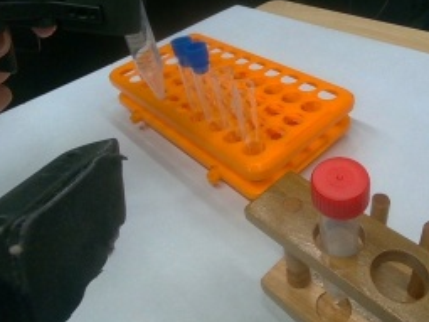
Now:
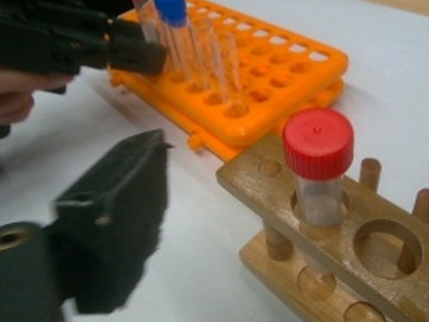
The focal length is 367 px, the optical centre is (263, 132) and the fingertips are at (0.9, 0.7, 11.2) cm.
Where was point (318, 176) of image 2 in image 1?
[341, 216]
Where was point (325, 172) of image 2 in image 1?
[347, 213]
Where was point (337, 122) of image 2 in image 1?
[356, 170]
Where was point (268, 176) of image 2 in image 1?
[291, 212]
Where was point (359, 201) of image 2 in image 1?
[373, 234]
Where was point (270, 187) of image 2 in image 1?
[293, 222]
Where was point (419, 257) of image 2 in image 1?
[428, 283]
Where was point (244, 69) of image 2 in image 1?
[259, 108]
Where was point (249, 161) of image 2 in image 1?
[273, 198]
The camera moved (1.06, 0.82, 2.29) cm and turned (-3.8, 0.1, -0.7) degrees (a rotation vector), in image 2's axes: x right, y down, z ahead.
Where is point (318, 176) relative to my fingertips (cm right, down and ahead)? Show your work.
Same point in image 1: (341, 216)
Lens distortion: small
Without the rotation = (341, 216) rotated by (3.8, -0.1, 0.7) degrees = (338, 192)
Disparity in x = 338 − 318 = 20 px
Pixels from centre = 338 − 263 = 75 px
Depth = (focal length × move right − pixels from centre × move ahead) / disparity = (367 × 1.06 − 75 × 2.29) / 20 = (389.02 − 171.75) / 20 = 217.27 / 20 = 10.9 cm
Right of the camera = (x − centre x) × depth / focal length = (318 − 263) × 10.9 / 367 = 1.6 cm
Down from the camera = (y − centre y) × depth / focal length = (176 − 132) × 10.9 / 367 = 1.3 cm
Offset = (right, down, depth) − fingertips = (1.6, 1.3, 10.9) − (0.9, 0.7, 11.2) = (0.7, 0.6, -0.3) cm
Between the fingers? yes
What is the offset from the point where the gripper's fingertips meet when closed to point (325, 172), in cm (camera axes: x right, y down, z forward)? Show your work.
Same point in image 1: (347, 213)
Lens distortion: small
Without the rotation = (347, 213) rotated by (3.8, -0.1, 0.7) degrees = (344, 189)
Disparity in x = 344 − 325 = 19 px
Pixels from centre = 344 − 263 = 81 px
Depth = (focal length × move right − pixels from centre × move ahead) / disparity = (367 × 1.06 − 81 × 2.29) / 19 = (389.02 − 185.49) / 19 = 203.53 / 19 = 10.7 cm
Right of the camera = (x − centre x) × depth / focal length = (325 − 263) × 10.7 / 367 = 1.8 cm
Down from the camera = (y − centre y) × depth / focal length = (172 − 132) × 10.7 / 367 = 1.2 cm
Offset = (right, down, depth) − fingertips = (1.8, 1.2, 10.7) − (0.9, 0.7, 11.2) = (0.9, 0.5, -0.5) cm
Between the fingers? yes
